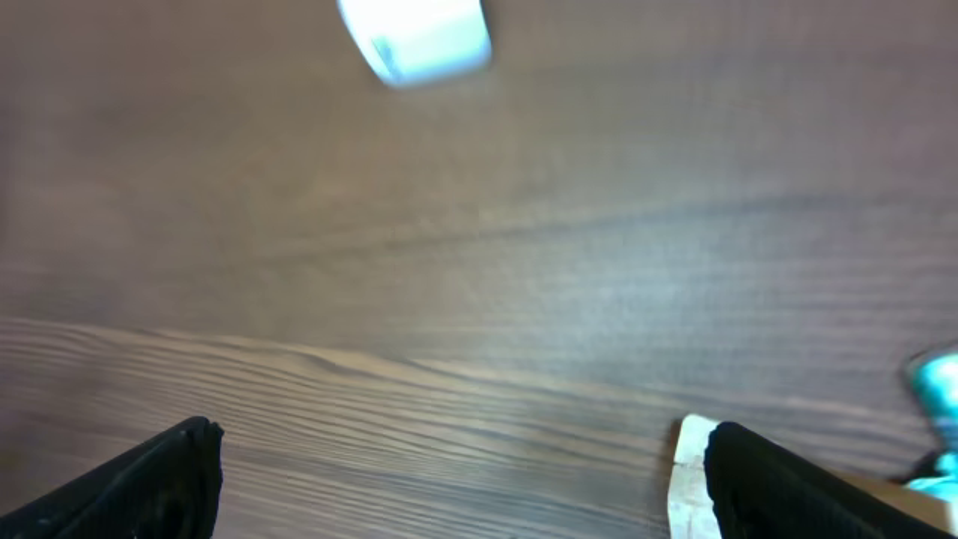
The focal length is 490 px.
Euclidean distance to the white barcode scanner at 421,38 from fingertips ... 0.301 m
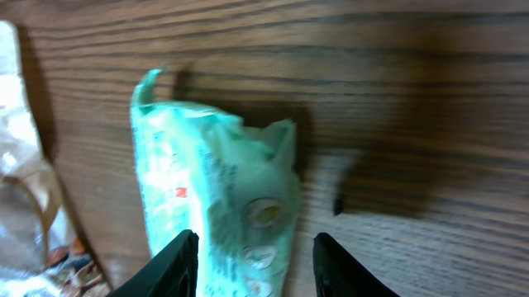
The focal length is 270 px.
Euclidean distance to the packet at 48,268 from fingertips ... 0.184 m
